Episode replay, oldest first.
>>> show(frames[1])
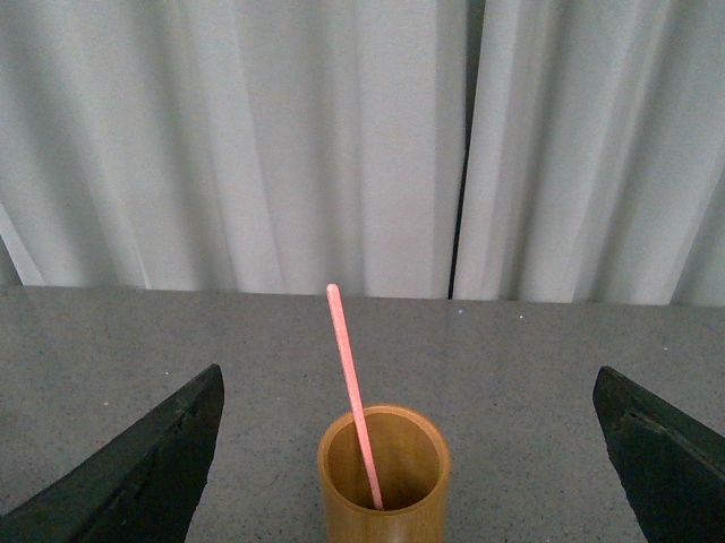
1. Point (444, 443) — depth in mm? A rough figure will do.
About 278mm from the camera.
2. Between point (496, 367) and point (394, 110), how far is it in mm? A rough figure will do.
I'd say 324mm.
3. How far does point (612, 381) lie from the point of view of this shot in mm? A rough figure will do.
94mm or so.
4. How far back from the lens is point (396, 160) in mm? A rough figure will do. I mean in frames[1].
Maybe 556mm.
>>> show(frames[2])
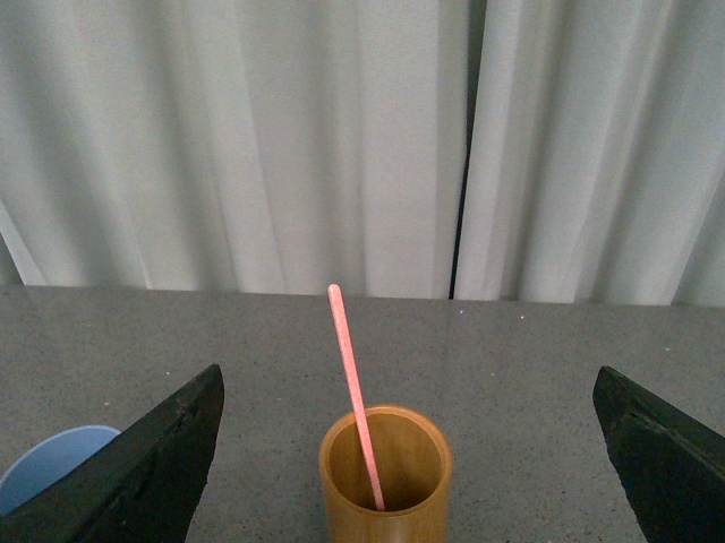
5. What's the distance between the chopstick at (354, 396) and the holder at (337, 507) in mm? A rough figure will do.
About 67mm apart.
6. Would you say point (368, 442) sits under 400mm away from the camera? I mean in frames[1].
yes
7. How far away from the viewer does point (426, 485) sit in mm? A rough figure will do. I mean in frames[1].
310mm, roughly.
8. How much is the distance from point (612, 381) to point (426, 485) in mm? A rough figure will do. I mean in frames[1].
I'd say 248mm.
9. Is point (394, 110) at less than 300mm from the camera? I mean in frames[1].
no
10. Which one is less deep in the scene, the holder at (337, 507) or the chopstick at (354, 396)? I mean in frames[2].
That would be the holder.
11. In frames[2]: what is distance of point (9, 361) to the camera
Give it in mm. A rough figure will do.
Point (9, 361) sits about 551mm away.
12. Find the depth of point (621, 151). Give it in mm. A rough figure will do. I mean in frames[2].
I'd estimate 557mm.
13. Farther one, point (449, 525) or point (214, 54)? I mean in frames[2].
Point (214, 54) is further.
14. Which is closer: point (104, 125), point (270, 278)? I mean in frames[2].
Pretty sure it's point (104, 125).
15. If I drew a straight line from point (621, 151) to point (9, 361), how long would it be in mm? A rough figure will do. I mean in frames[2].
Roughly 802mm.
